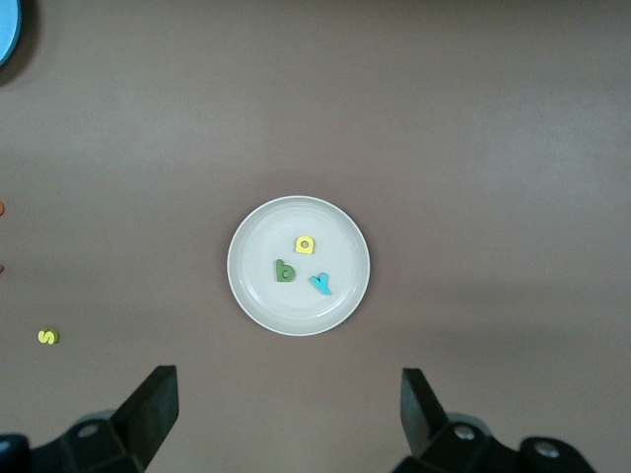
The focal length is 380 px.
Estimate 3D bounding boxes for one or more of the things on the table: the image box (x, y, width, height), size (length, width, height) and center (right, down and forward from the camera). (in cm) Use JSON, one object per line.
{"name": "white plate", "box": [227, 196, 143, 140], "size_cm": [19.5, 19.3, 1.9], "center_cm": [-2.4, 4.3, 54.6]}

